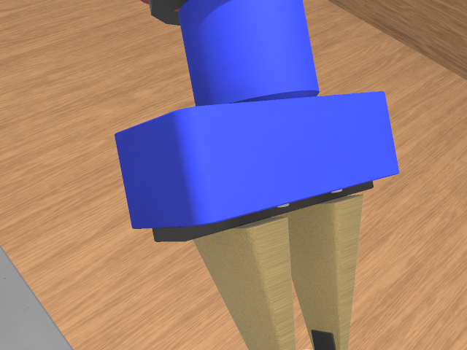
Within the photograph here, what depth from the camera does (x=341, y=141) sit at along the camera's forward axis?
221mm

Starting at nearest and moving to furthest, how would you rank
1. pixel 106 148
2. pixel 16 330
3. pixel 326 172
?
pixel 326 172, pixel 16 330, pixel 106 148

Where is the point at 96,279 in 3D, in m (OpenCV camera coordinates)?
(-0.336, 0.257, 1.256)

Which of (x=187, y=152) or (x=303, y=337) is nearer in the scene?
(x=187, y=152)

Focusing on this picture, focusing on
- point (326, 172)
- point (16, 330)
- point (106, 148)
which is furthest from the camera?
point (106, 148)

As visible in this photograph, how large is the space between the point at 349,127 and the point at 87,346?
3.545ft

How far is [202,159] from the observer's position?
0.575ft

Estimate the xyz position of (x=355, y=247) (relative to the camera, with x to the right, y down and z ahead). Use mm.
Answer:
(57, 34, 237)

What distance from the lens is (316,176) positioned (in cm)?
20.9

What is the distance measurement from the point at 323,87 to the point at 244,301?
5.864 ft

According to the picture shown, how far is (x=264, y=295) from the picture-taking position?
0.203 metres

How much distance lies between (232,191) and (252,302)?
5.6 cm

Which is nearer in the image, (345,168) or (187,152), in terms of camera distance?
(187,152)

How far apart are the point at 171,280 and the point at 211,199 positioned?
45.74 inches

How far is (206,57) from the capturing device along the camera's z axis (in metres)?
0.212

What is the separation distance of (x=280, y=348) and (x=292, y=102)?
10.1cm

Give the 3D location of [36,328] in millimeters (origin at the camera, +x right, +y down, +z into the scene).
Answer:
(-203, 159, 529)

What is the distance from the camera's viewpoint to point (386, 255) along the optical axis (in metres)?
1.495

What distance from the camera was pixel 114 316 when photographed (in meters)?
1.209

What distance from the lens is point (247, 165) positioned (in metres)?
0.187

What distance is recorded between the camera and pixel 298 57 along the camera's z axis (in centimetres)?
21.1

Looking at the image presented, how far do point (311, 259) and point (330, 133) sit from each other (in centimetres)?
6.2
